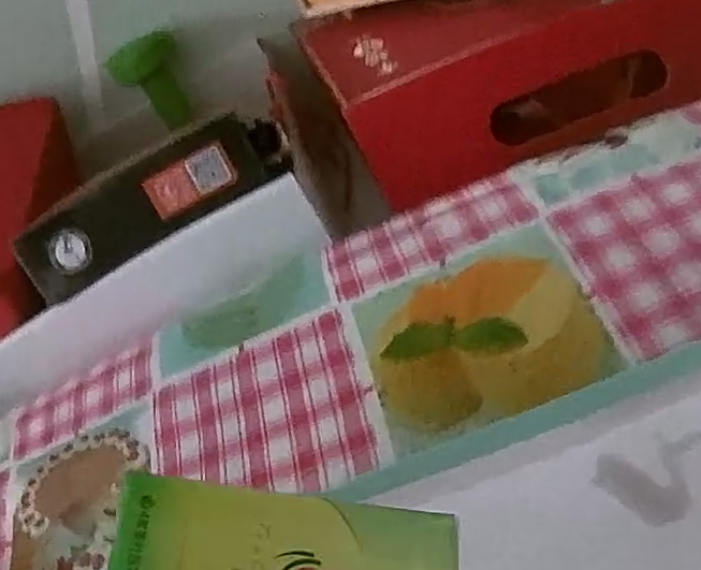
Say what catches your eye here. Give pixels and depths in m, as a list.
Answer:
- rigid red box [521, 82]: 0.442 m
- bedspread [253, 404]: 0.340 m

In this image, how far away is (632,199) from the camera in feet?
1.099

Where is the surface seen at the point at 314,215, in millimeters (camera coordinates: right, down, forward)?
(-23, -46, 434)

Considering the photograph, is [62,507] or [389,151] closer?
[62,507]

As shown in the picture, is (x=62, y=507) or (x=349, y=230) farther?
(x=349, y=230)

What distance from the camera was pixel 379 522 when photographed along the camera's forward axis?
0.110 meters

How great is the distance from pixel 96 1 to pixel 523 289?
1.720 ft

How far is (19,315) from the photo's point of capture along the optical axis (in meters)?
0.449

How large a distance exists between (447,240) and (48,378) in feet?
1.033

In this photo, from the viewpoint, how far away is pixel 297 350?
353 millimetres

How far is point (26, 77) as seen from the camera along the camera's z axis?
0.624 metres

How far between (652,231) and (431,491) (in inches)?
7.01

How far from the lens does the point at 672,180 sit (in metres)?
0.333

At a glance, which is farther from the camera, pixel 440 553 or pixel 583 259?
pixel 583 259

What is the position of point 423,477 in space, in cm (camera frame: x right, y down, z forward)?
(3.0, 7.4, 25.0)

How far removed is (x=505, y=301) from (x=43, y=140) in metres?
0.442

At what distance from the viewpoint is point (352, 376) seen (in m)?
0.327

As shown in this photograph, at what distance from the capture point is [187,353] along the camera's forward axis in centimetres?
38.6
